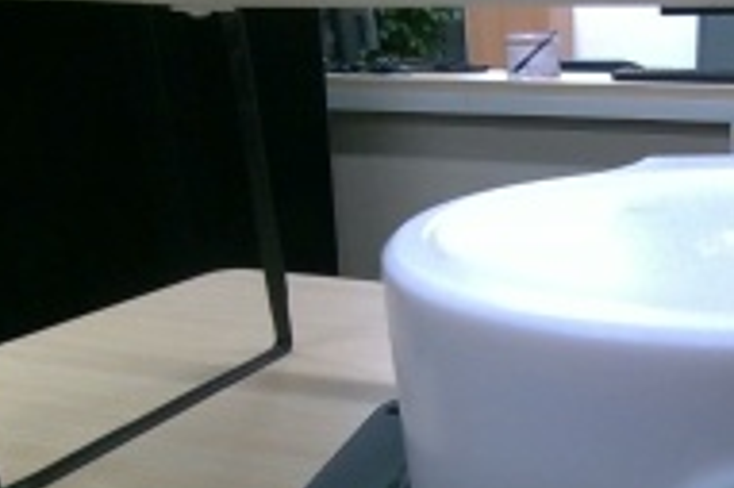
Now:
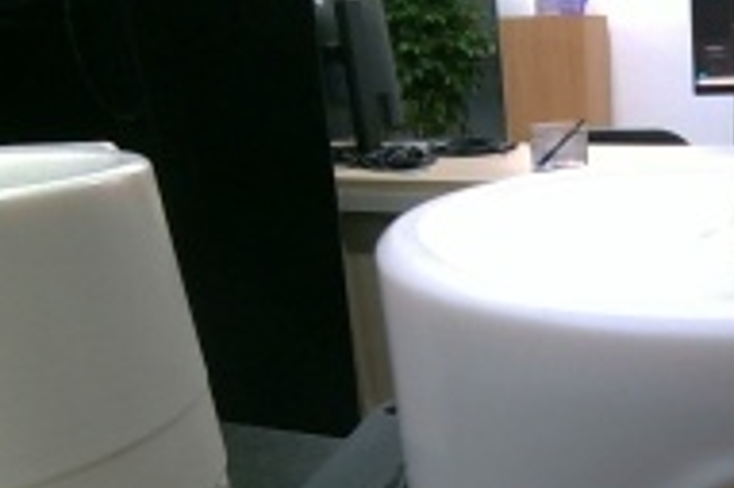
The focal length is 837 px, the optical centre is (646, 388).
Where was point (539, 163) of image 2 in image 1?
[514, 70]
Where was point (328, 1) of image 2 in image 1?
out of view
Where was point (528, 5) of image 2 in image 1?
out of view
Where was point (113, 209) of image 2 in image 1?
out of view
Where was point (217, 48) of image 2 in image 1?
out of view
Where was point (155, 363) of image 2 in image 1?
out of view
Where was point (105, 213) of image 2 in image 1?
out of view
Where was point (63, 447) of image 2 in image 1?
out of view
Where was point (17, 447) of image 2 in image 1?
out of view
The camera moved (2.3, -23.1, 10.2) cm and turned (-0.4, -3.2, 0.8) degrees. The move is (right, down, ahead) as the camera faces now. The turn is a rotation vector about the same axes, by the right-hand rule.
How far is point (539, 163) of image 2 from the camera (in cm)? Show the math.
In image 1: (514, 70)
Lens distortion: small
With the camera's turn undone = (514, 70) rotated by (0.4, 3.2, -0.8) degrees = (557, 67)
Disparity in y = 67 - 163 = -96 px
Pixels from centre = 67 - 388 = -321 px
Depth = (focal length * move down - pixels from centre * move ahead) / disparity = (837 * (-23.1) - (-321) * 10.2) / (-96) = (-19334.7 - (-3274.2)) / (-96) = -16060.5 / (-96) = 167.3 cm
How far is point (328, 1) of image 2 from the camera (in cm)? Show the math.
In image 1: out of view, so can't triangulate
Depth by eye ≈ 186.5 cm
